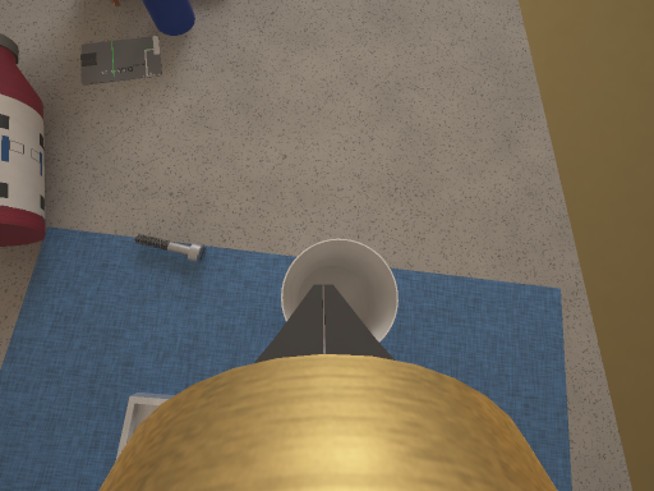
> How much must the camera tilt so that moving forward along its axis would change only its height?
about 13 deg
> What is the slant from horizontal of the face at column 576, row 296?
about 0 deg
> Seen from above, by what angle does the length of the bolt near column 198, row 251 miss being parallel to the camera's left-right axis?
about 14 deg
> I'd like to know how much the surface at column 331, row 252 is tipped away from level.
about 86 deg
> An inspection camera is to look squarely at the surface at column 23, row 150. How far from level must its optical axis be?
about 15 deg
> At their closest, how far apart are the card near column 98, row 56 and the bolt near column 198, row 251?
about 184 mm
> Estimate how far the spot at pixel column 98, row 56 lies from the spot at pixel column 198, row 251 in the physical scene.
about 265 mm
